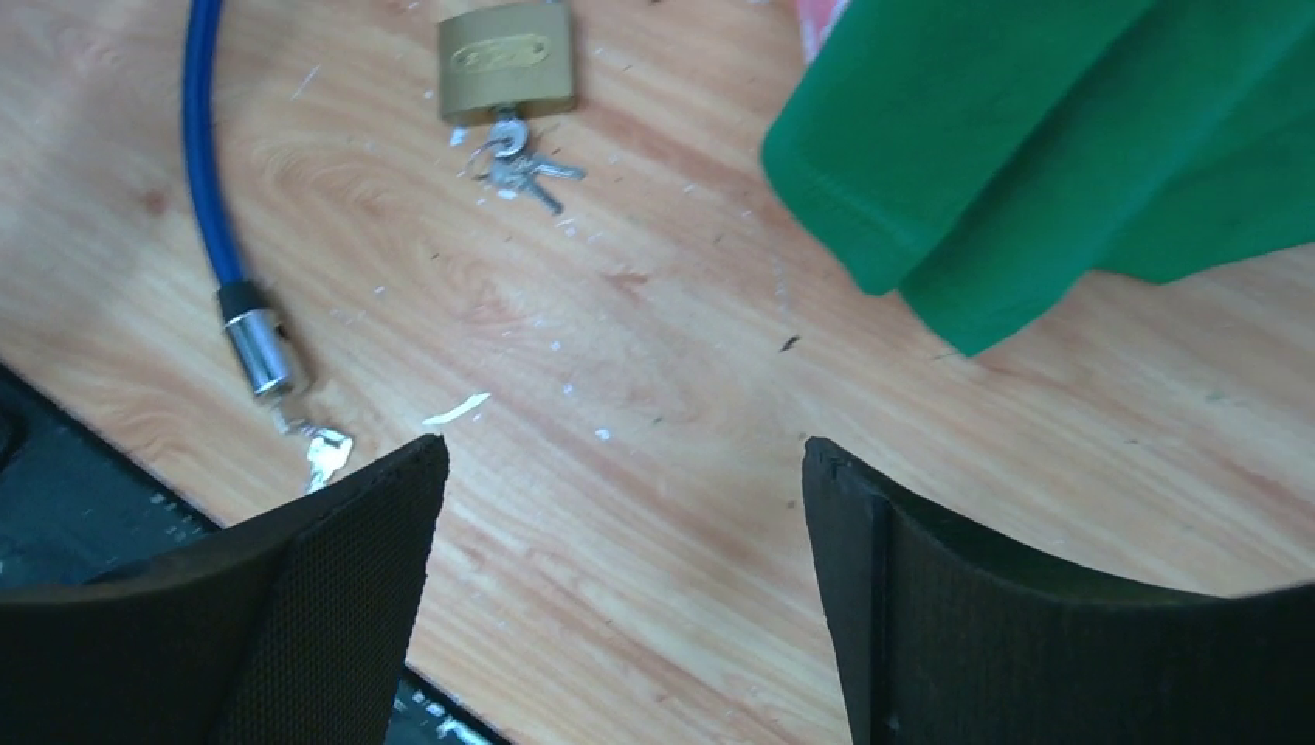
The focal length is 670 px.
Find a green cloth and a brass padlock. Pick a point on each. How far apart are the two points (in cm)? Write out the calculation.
Green cloth: pixel (1021, 143), depth ≈ 12.5 cm
Brass padlock: pixel (504, 42), depth ≈ 31.6 cm
Difference across the image ≈ 17.9 cm
Depth difference = 31.6 − 12.5 = 19.1 cm
Straight-line distance = √(difference across the image² + depth difference²) = √(17.9² + 19.1²) = 26.2 cm
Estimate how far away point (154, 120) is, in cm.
35.8
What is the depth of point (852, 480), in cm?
11.6
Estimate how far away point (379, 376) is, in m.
0.321
